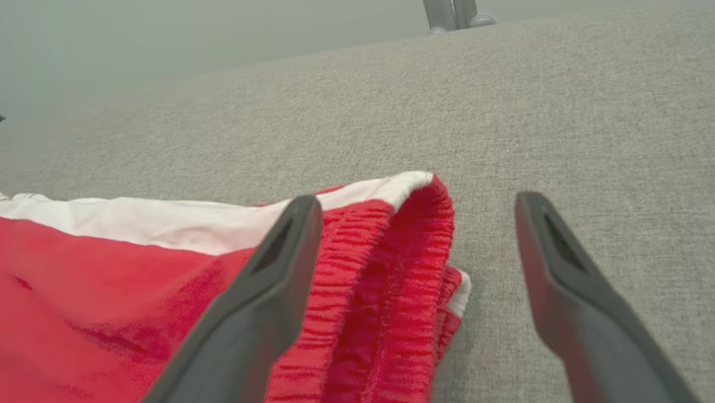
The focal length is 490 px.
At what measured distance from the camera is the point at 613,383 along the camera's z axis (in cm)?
6.7

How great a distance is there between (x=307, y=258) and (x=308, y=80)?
0.298m

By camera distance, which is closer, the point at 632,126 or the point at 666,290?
the point at 666,290

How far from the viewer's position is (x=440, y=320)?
0.542 ft

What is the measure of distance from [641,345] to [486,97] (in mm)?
220

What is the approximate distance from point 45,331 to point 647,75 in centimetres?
31.8

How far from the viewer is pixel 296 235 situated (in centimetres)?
9.4

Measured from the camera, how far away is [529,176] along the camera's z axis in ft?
0.695

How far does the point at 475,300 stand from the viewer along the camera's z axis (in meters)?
0.176

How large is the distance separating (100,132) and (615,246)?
39.8 centimetres

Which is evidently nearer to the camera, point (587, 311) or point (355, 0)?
point (587, 311)

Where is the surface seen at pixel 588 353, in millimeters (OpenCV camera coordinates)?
(35, 23, 72)

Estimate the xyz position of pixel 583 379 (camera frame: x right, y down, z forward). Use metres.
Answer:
(0.034, 0.027, 0.073)

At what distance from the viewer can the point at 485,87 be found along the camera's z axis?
0.915 ft

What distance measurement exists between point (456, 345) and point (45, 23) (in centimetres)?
98.1

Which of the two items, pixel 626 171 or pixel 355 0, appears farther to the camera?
pixel 355 0

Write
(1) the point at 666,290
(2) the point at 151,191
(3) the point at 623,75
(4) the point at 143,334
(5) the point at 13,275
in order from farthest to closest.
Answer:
1. (2) the point at 151,191
2. (5) the point at 13,275
3. (3) the point at 623,75
4. (4) the point at 143,334
5. (1) the point at 666,290

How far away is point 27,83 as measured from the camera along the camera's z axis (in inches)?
39.05

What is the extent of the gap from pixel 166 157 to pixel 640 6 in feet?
1.115

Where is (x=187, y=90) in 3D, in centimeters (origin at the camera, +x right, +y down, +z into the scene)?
(-15.0, -9.9, 43.8)

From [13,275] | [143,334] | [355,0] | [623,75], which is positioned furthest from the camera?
[355,0]

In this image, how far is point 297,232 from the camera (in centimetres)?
9.5

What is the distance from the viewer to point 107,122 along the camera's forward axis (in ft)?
1.398
